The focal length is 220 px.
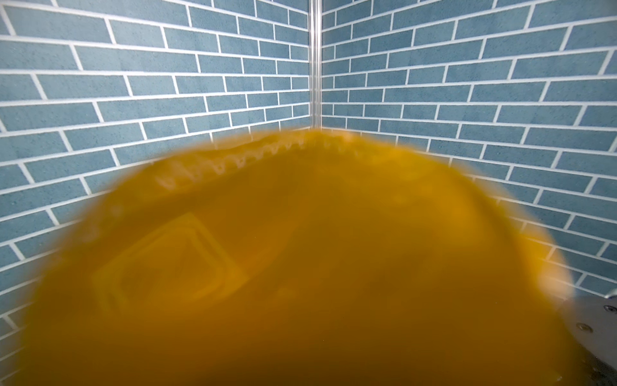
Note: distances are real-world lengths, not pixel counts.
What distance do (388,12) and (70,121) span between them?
0.749 meters

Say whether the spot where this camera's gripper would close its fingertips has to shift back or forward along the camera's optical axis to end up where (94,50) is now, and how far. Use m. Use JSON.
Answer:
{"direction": "forward", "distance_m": 0.293}

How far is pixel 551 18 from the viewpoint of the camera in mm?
405

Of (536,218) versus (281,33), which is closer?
(536,218)

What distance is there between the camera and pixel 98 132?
42.1 centimetres

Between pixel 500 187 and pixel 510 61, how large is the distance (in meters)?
0.262

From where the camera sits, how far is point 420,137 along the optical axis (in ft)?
2.042

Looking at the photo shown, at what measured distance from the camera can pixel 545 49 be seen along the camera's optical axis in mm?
422

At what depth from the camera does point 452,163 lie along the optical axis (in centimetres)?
59.1

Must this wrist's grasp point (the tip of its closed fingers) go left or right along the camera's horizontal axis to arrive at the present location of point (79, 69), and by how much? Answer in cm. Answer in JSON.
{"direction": "left", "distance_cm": 39.2}

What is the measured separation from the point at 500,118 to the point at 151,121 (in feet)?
2.598

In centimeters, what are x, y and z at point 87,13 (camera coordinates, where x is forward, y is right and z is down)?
(37.1, -36.6, -31.2)

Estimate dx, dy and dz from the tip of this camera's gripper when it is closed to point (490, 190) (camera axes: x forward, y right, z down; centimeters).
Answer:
(45.8, 48.6, -8.9)

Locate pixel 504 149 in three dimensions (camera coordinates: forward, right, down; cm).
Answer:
(51.1, 48.2, -12.7)

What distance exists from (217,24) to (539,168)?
2.646 ft

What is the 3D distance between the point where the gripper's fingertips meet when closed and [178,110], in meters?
0.569

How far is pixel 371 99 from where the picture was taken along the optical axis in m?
0.681

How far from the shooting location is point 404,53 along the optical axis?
57.9cm

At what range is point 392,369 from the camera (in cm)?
6.3

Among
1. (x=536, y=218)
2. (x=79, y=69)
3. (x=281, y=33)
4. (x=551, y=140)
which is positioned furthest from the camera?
(x=281, y=33)

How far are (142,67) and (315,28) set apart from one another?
53.6 centimetres

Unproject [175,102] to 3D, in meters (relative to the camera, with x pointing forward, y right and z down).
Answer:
(0.500, -0.292, -0.226)

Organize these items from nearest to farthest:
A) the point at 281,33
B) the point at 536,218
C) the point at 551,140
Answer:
1. the point at 551,140
2. the point at 536,218
3. the point at 281,33

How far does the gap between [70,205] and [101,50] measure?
278mm

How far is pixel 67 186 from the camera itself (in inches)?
16.06

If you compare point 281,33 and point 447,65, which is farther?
point 281,33
